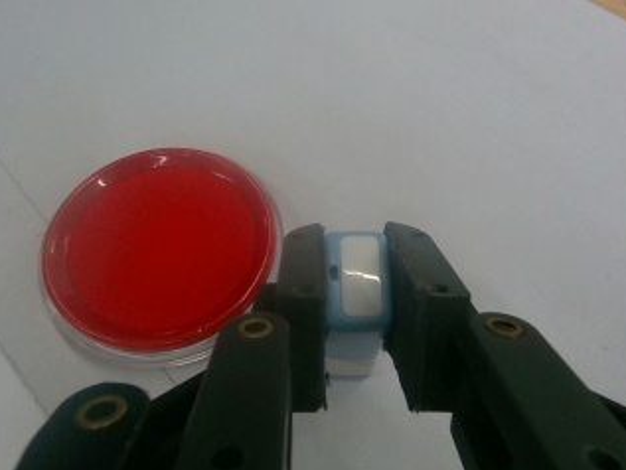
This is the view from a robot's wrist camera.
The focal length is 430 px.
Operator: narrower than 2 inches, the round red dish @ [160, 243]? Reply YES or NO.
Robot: NO.
